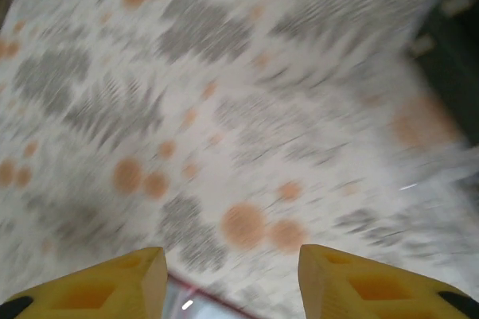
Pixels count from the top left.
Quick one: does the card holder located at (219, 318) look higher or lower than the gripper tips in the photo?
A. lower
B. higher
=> A. lower
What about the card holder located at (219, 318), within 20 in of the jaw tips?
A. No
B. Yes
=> B. Yes
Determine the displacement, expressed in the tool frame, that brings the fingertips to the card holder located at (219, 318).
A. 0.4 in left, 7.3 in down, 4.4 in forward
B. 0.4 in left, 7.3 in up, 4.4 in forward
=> A. 0.4 in left, 7.3 in down, 4.4 in forward
